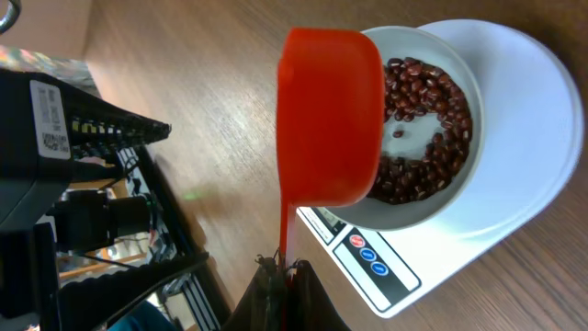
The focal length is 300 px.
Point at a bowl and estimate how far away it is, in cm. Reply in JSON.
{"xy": [401, 41], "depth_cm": 18.0}
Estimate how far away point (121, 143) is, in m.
0.206
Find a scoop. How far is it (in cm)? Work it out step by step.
Location: (329, 116)
Opposite edges: (277, 147), (380, 147)
Span in pixels = 380 - 277 = 103 px
True span ≈ 2.9 cm
Distance from the camera = focal length * true span / span in pixels = 300 * 2.9 / 103 = 8.4 cm
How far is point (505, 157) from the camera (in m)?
0.173
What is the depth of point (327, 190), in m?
0.086
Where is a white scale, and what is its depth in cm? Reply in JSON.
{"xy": [395, 263], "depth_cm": 23.9}
